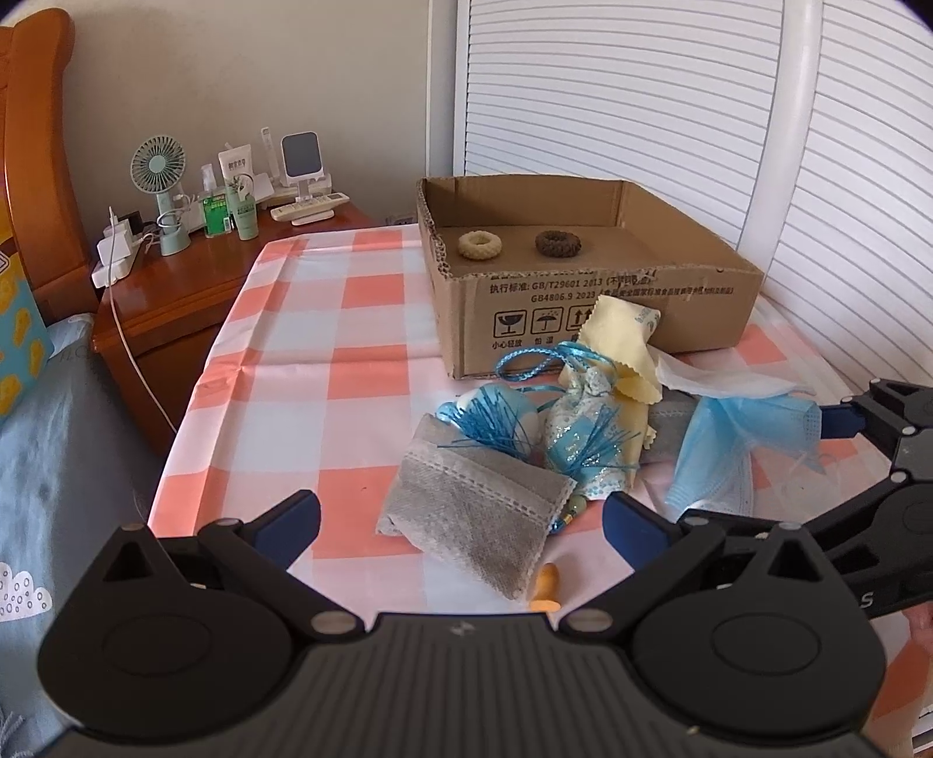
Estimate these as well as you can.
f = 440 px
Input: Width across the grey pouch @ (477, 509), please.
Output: 80 mm wide.
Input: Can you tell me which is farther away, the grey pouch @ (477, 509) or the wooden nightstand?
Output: The more distant is the wooden nightstand.
